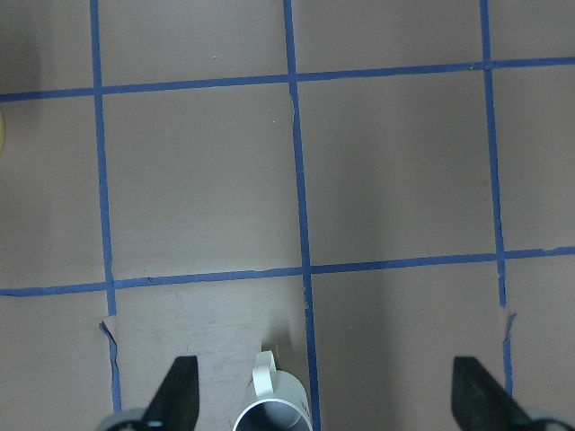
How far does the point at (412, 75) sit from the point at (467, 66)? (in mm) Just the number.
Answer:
69
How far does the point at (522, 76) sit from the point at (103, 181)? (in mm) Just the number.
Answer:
533
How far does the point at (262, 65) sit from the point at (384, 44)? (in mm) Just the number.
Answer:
154
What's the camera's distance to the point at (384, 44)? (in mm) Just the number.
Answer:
516
